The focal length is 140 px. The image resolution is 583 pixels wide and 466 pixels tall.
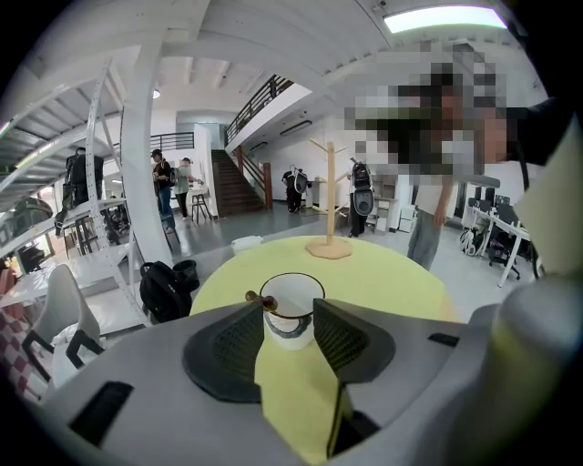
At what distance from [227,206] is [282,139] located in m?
2.952

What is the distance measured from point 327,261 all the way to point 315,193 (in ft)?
12.124

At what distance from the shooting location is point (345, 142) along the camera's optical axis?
107.60 inches

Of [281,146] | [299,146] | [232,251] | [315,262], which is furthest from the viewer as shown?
[281,146]

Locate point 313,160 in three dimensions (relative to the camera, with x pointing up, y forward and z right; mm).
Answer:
(2059, 3572, 700)

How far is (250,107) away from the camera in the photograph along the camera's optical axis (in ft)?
11.315

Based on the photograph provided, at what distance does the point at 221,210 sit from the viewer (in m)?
3.056

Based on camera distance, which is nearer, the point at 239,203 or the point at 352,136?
the point at 352,136

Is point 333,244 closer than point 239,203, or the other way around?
point 333,244

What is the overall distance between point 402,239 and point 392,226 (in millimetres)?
447

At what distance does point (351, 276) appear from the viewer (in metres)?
0.322

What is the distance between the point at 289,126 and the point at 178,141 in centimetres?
484.4

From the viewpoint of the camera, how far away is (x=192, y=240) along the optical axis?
1698 mm

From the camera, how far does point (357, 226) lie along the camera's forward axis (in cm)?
247.5

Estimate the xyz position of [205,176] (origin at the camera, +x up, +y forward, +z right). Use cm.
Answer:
(135.9, 281.7, -197.6)

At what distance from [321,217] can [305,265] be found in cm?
247.3

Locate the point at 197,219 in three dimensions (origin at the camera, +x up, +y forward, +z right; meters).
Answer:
(0.303, 2.719, -2.042)

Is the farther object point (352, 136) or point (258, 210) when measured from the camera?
point (258, 210)

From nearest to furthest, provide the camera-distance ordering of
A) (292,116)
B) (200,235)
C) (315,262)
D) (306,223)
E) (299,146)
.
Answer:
(315,262), (200,235), (306,223), (292,116), (299,146)

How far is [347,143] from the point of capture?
2.715 metres

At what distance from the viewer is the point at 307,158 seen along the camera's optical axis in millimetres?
3708

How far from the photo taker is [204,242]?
1.625 meters

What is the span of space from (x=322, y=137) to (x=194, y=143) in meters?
5.398
